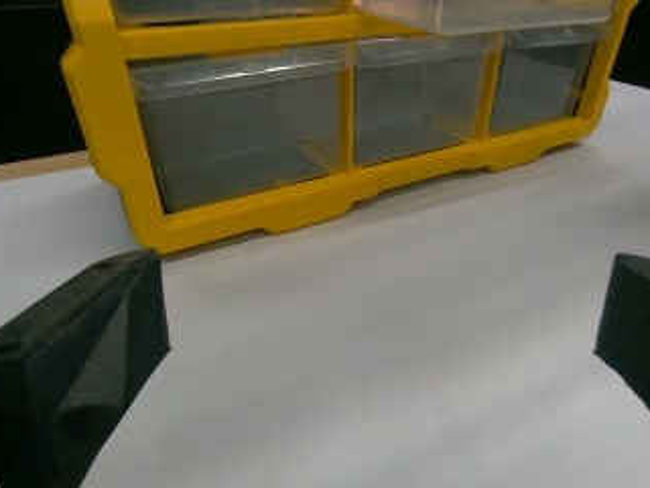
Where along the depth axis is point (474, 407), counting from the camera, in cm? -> around 16.8 centimeters
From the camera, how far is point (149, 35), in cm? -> around 19.7 centimeters
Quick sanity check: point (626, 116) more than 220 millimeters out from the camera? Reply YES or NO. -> YES
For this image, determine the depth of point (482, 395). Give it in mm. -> around 173 millimeters
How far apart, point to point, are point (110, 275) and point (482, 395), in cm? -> around 14.8 centimeters
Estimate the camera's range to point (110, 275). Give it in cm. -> around 8.0 centimeters
